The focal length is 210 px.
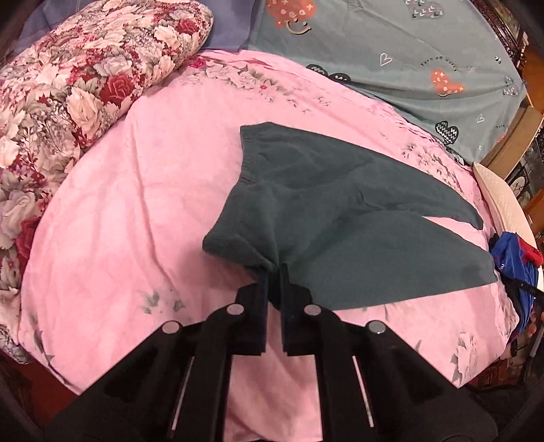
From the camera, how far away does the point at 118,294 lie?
124 mm

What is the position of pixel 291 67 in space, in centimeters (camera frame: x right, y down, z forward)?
(5.7, -41.9, 48.1)

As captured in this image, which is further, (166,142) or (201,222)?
(166,142)

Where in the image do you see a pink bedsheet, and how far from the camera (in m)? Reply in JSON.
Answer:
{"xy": [136, 221], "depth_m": 0.160}

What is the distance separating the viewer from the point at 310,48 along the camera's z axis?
1.591ft

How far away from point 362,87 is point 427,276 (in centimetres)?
60.1

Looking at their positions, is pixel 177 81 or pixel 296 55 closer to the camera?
pixel 177 81

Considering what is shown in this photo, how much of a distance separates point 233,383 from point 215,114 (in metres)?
0.345

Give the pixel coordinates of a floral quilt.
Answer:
(68,92)

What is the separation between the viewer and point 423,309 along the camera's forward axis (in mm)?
186

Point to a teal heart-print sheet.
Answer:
(408,51)

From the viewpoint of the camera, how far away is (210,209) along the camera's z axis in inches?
7.94

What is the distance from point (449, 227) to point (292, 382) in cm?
40.1

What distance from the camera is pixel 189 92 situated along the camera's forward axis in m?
0.324

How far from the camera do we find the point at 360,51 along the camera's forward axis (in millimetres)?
453

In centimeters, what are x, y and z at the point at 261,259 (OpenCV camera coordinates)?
(-0.7, 3.2, 15.1)

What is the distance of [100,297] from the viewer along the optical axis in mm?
116

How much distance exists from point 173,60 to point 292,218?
421mm

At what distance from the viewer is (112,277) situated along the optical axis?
0.129 metres

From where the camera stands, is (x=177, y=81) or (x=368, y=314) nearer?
(x=368, y=314)
